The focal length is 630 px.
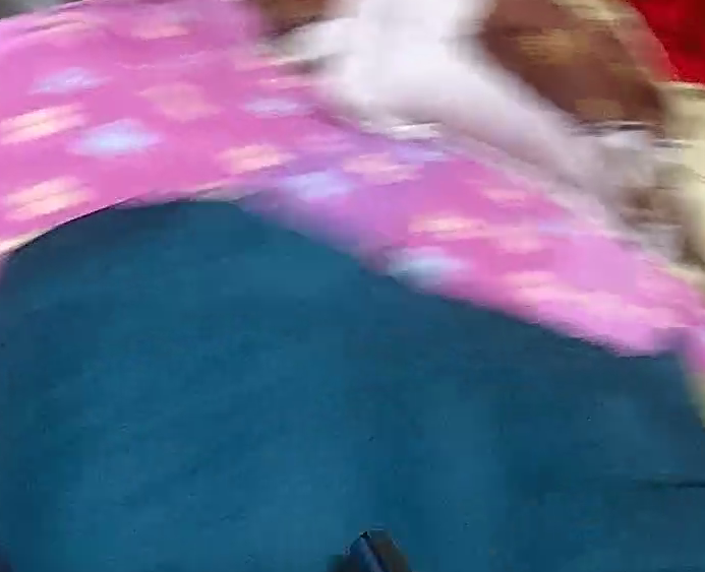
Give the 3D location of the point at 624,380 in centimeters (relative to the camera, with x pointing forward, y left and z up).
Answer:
(32.8, -15.6, -4.5)

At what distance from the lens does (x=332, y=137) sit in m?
0.55

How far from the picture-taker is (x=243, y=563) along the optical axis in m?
0.13

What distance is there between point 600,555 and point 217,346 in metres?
0.19

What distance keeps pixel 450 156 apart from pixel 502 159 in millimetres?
70

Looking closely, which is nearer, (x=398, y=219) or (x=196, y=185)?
(x=196, y=185)

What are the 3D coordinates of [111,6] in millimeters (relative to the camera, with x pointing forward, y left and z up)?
(627, 247, 328)

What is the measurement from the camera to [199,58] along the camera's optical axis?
1.985 feet

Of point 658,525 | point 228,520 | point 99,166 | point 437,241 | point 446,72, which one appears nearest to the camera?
point 228,520

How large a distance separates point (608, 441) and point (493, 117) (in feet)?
1.37

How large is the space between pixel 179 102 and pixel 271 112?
0.299 feet

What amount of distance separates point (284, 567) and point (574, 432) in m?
0.19

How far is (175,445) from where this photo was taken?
5.96 inches

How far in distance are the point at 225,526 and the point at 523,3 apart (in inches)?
24.20

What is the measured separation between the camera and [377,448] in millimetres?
168

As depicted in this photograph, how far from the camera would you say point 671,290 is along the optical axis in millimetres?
601

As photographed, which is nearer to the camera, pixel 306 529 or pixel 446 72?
pixel 306 529

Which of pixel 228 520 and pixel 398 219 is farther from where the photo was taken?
pixel 398 219

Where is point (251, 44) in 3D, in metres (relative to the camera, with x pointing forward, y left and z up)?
(0.702, 0.103, 0.289)

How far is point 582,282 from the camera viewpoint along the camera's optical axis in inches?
19.93

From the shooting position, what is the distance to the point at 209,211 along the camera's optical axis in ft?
0.75

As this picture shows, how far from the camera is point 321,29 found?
725mm

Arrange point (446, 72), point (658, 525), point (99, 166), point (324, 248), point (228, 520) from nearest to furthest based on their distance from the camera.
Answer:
point (228, 520), point (324, 248), point (658, 525), point (99, 166), point (446, 72)
